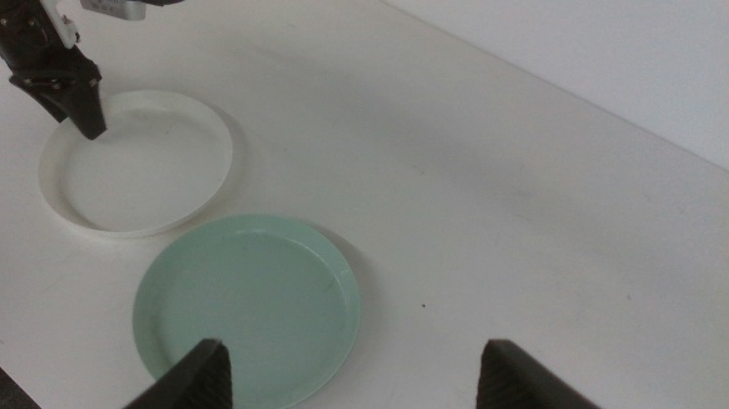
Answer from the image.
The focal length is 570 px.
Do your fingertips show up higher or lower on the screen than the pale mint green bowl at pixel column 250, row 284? lower
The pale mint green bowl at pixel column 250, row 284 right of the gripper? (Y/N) N
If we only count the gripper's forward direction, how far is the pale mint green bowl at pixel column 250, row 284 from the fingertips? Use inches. ~13.7 inches
